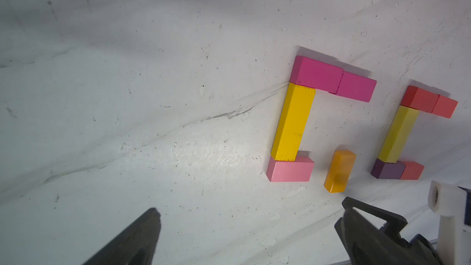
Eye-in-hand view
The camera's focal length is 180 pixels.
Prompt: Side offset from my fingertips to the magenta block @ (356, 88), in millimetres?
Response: Something like 128 mm right.

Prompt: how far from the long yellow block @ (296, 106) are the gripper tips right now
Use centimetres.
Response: That's about 13.8 cm.

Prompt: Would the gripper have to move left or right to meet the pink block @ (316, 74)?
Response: The pink block @ (316, 74)? right.

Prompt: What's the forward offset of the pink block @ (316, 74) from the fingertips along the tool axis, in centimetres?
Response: The pink block @ (316, 74): 13.8 cm.

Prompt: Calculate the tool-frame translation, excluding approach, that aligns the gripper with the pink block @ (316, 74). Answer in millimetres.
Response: Shift 70 mm right and 34 mm up.

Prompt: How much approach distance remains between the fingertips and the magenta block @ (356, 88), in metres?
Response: That'd be 0.155 m.

